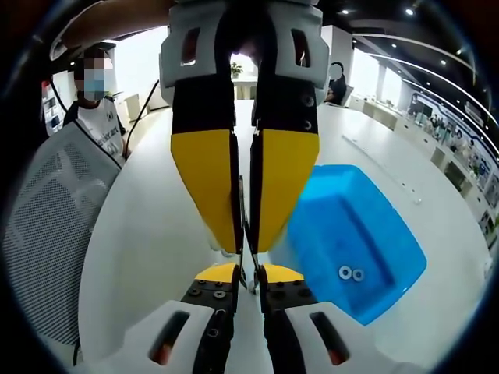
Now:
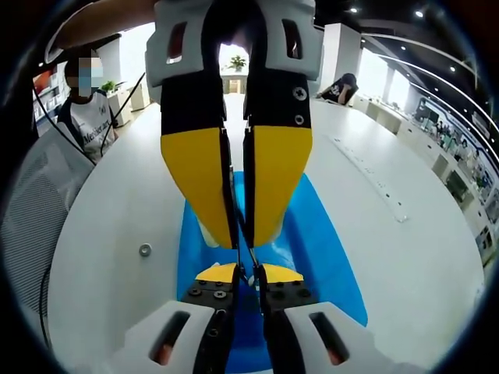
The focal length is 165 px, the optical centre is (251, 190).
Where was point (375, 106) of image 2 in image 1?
[370, 105]
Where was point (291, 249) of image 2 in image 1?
[355, 226]
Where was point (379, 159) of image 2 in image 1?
[389, 155]
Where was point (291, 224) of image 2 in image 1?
[348, 208]
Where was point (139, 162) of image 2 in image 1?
hidden
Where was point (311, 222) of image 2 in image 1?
[368, 202]
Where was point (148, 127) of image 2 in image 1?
hidden
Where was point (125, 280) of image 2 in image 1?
hidden
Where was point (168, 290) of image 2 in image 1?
hidden
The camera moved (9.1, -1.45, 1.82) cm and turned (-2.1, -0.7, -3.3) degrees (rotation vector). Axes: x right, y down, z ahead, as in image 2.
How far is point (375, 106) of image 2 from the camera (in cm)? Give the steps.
Match in image 1: (370, 105)
Lens distortion: too large to triangulate
Estimated depth ≈ 196.9 cm
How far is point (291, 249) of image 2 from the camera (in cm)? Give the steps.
Match in image 1: (355, 226)
Lens distortion: too large to triangulate
Estimated depth ≈ 16.1 cm
